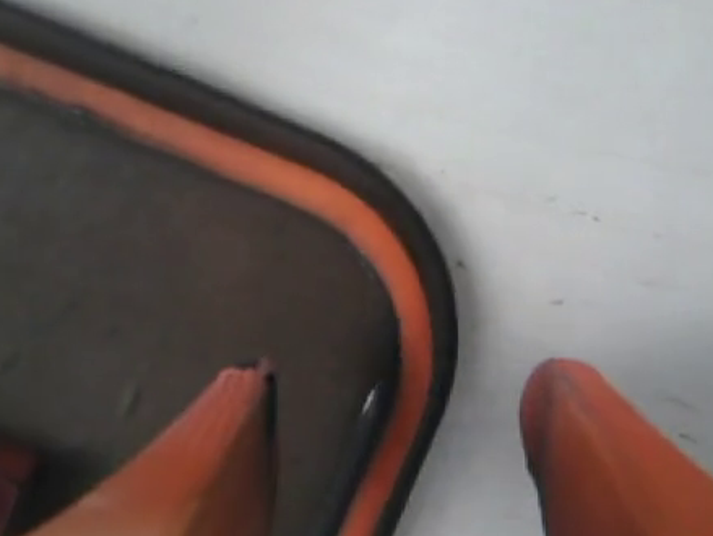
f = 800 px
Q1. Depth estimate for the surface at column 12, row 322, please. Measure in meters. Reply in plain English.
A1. The depth is 0.147 m.

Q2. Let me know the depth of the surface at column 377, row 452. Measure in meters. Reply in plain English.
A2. The camera is 0.150 m from the surface at column 377, row 452.

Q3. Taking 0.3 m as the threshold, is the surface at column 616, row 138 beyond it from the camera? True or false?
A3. False.

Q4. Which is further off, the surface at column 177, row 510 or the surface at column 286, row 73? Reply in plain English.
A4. It's the surface at column 286, row 73.

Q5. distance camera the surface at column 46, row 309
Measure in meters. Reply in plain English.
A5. Roughly 0.147 m.

